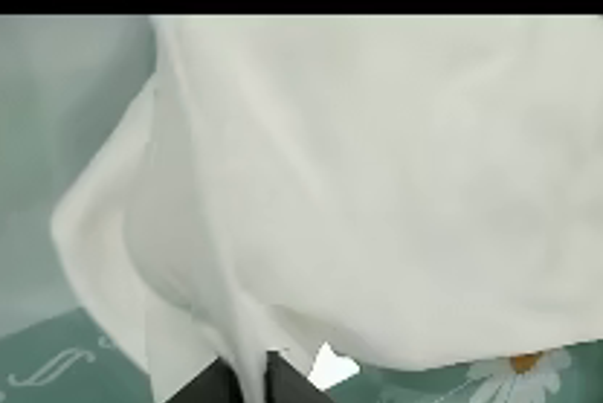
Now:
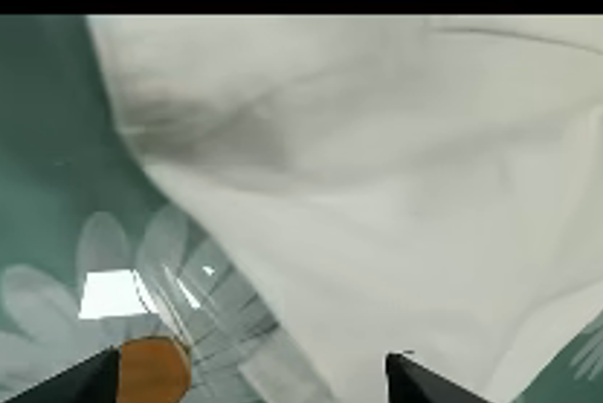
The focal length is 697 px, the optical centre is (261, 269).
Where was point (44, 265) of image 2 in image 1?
out of view
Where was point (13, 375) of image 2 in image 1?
out of view
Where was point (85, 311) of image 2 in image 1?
out of view
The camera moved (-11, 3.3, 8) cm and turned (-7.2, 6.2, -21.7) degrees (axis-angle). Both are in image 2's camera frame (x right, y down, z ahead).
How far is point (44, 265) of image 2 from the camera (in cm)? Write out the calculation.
In image 1: out of view, so can't triangulate
Depth ≈ 16.8 cm
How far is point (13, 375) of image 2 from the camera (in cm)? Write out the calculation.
In image 1: out of view, so can't triangulate
Depth ≈ 18.1 cm
